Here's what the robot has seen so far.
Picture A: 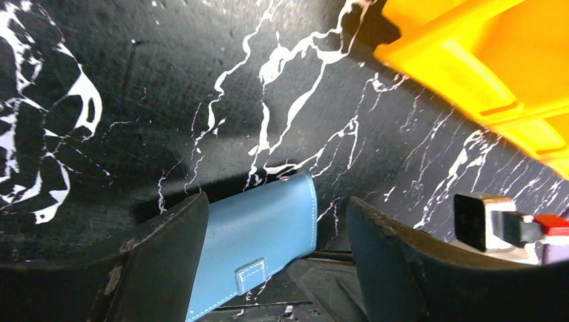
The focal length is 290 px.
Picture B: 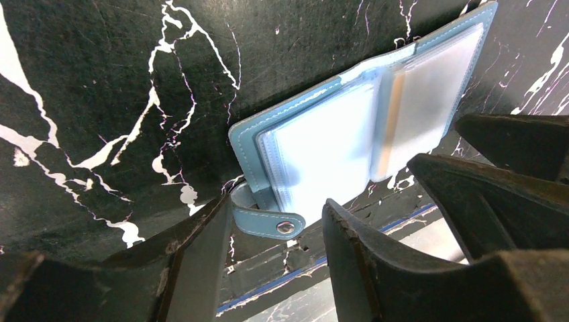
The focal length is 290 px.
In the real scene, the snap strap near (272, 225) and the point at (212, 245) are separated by 5.1 centimetres, point to point.
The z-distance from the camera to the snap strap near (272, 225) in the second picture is 15.6 centimetres.
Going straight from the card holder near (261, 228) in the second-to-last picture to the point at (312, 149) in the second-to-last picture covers 6.0 centimetres.
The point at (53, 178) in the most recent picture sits 10.6 centimetres from the camera.
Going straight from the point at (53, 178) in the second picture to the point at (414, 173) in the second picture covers 16.5 centimetres.
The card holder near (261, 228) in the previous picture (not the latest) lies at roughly 17.8 centimetres from the camera.
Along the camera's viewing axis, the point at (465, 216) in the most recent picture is 14.4 centimetres out.
